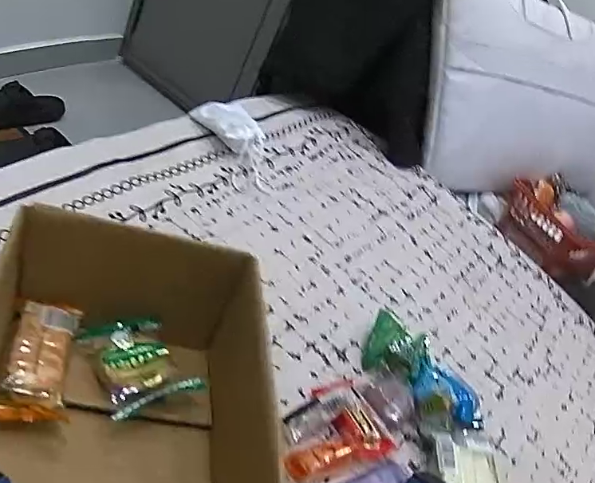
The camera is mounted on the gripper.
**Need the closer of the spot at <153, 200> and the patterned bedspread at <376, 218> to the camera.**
spot at <153, 200>

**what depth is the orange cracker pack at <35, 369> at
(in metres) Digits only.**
0.32

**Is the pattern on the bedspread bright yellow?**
No, it's black.

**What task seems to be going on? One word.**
Packing

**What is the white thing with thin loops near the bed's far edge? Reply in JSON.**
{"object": "face mask"}

